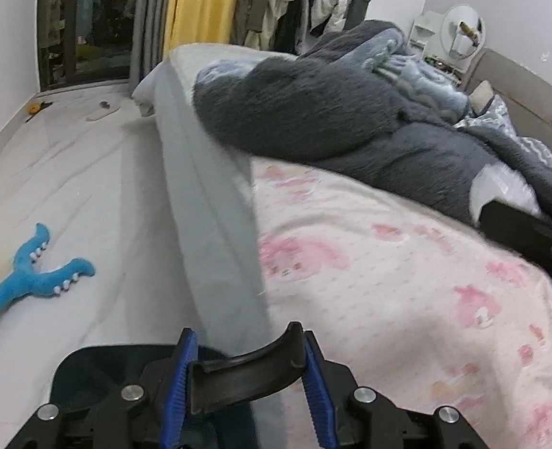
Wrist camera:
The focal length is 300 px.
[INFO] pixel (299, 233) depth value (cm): 24.0
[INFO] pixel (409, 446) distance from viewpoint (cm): 5.8
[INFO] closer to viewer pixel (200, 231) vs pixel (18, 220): pixel (200, 231)
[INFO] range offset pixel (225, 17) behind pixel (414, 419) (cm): 142.9
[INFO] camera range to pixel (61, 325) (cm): 50.8
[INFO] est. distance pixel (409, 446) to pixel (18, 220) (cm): 108.0
